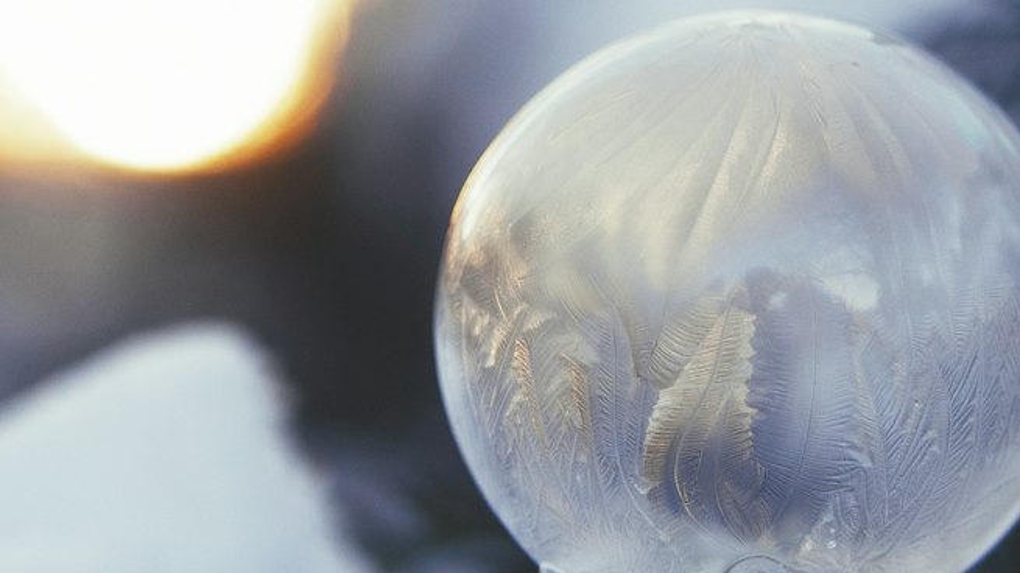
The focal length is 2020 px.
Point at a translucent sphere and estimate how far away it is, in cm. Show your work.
Position in the image: (754, 330)
Opposite edges: (530, 548), (997, 112)
Apparent span = sqrt((997 - 530)^2 + (548 - 112)^2) = 639 px
Physical span ≈ 3.9 cm
Depth = focal length * physical span / apparent span = 2020 * 3.9 / 639 = 12.3 cm
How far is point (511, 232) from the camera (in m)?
0.126
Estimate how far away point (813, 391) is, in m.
0.120
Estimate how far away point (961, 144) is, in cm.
12.7
